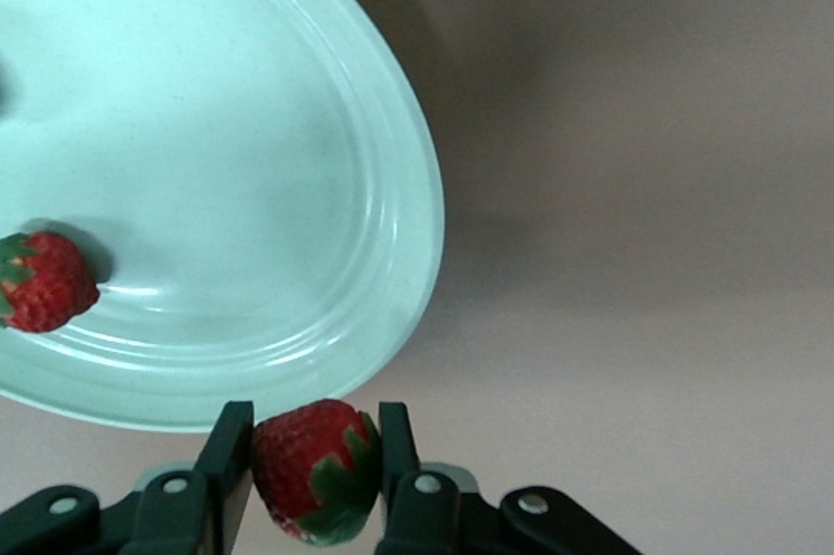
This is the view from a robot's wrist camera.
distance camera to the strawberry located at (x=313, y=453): 132 mm.
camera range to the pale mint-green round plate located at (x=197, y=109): 161 mm.
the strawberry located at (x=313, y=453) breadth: 29 mm.
